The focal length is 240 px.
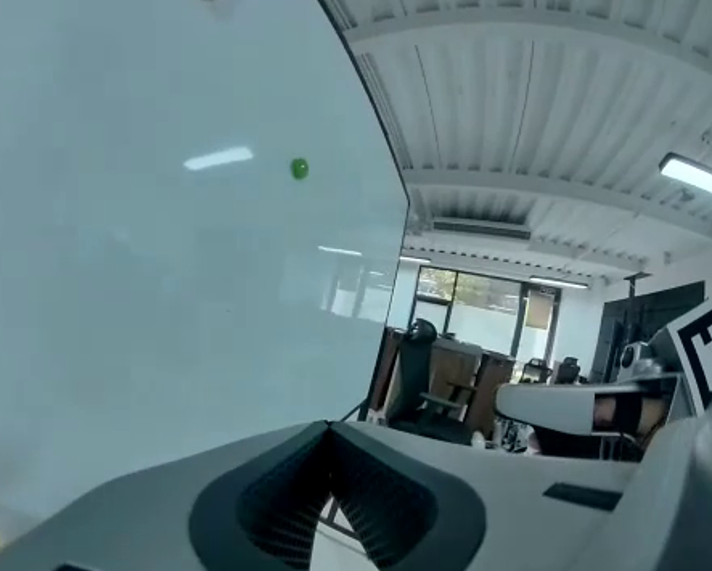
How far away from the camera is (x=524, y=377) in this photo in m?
3.670

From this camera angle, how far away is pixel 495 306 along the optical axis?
192.27 inches

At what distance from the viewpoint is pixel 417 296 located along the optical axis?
5.220 meters

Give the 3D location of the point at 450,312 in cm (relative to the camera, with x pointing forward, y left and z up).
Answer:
(510.5, -205.7, -57.8)

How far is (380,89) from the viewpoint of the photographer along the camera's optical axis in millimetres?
1739

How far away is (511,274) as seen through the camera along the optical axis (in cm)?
463.2

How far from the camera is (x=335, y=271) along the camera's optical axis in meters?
0.523

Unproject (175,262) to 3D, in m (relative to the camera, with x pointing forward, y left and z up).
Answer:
(0.199, 0.172, 0.024)

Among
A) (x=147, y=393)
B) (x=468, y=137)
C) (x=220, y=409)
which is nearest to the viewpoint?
(x=147, y=393)

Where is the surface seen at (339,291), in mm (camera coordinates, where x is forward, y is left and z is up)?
(562, 37, -15)

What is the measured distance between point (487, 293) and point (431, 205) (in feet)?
8.445

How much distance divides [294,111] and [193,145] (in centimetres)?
18.4

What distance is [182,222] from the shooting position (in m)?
0.199

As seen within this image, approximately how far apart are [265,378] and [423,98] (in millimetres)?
2341

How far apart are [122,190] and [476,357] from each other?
245.8 centimetres

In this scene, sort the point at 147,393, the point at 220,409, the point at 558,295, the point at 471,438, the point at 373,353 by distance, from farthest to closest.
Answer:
the point at 558,295, the point at 471,438, the point at 373,353, the point at 220,409, the point at 147,393

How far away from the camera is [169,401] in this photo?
0.663ft

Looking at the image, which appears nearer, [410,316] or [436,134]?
[436,134]

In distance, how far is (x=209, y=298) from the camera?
0.793 ft

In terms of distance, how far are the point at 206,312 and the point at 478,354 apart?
2.345m

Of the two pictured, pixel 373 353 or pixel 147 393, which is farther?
pixel 373 353

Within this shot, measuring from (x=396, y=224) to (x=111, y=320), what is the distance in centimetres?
91.1

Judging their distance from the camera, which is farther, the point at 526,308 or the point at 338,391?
the point at 526,308
